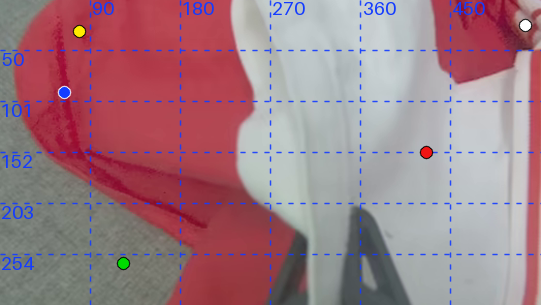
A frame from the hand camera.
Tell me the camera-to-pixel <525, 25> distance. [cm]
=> 17.7 centimetres
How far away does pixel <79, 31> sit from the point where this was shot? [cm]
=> 19.2 centimetres
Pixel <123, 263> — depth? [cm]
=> 16.6 centimetres
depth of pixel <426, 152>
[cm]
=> 13.4 centimetres
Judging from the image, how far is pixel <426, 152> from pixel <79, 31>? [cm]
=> 12.9 centimetres
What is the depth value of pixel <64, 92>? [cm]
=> 18.5 centimetres
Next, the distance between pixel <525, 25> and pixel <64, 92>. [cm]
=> 16.5 centimetres
